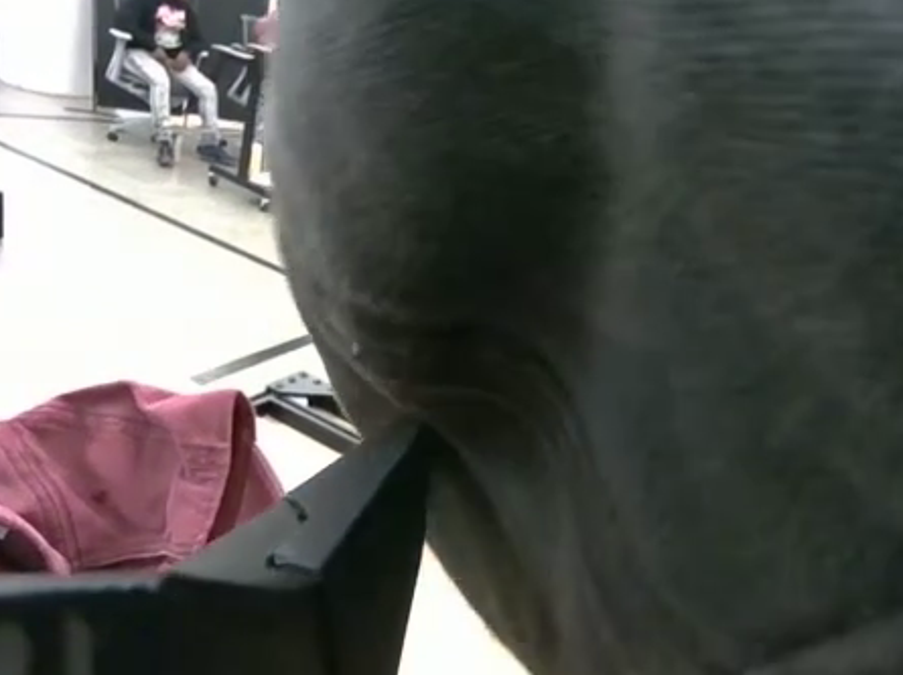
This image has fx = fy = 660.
- Camera view: the maroon hat located at (116, 477) left or right of the gripper?
1) right
2) left
- 2
- What is the forward (approach-axis) distance from the jaw tips to the maroon hat located at (116, 477)?
1) 23.7 cm
2) 33.3 cm
- 1
